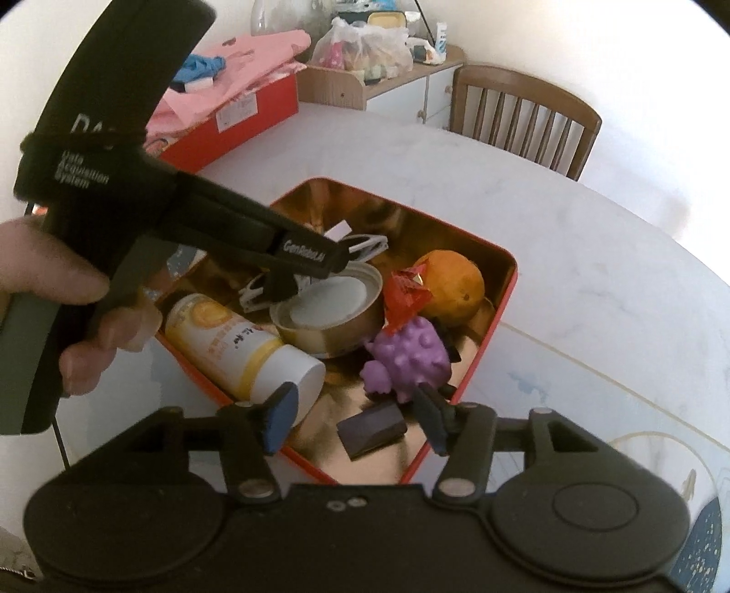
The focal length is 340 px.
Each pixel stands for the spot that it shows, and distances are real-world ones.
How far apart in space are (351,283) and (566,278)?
217mm

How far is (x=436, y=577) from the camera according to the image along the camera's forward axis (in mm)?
36

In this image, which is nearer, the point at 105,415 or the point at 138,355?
the point at 105,415

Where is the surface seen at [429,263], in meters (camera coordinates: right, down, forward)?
(0.046, -0.031, 0.213)

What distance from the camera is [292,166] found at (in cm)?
40.9

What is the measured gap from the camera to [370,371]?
192 mm

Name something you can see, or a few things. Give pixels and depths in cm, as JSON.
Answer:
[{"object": "yellow bottle", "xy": [227, 342], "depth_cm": 18.6}, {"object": "red wrapper", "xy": [405, 292], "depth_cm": 19.2}, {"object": "orange", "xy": [451, 287], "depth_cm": 20.6}, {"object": "dark block", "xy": [372, 426], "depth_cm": 18.8}, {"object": "purple knobbly toy", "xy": [410, 360], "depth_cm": 18.3}, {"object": "open can", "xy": [329, 310], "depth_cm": 20.6}]

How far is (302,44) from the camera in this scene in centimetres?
41.5

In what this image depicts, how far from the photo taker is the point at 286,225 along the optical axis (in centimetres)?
11.2

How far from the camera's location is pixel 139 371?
9.19 inches

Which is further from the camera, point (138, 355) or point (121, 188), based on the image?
point (138, 355)

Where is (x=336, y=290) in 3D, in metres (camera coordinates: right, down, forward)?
(-0.014, -0.014, 0.219)

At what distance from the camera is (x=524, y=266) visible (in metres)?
0.294

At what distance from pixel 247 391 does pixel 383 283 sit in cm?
10.4

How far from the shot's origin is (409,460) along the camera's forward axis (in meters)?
0.195

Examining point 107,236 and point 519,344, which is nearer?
point 107,236

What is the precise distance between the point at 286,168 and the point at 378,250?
217 mm

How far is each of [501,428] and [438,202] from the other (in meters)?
0.313
